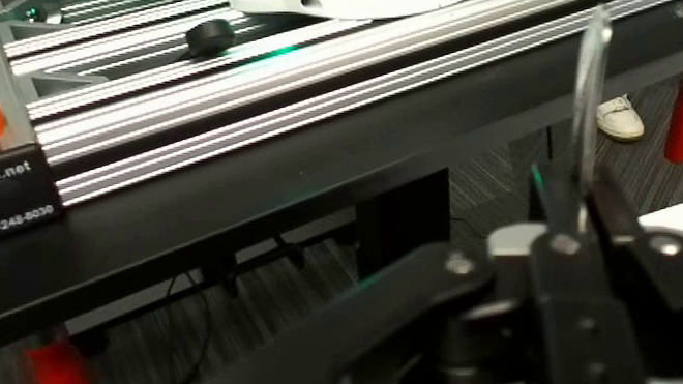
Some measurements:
Based on this photo, what's the distance between the silver spatula @ (590, 92) and point (310, 260)? Answer in inches. Answer: 53.2
Distance of point (548, 66) from camera < 20 in? Reply YES or NO. Answer: YES
Please identify which of point (550, 319) and the silver spatula @ (590, 92) is nearest the camera. Answer: point (550, 319)
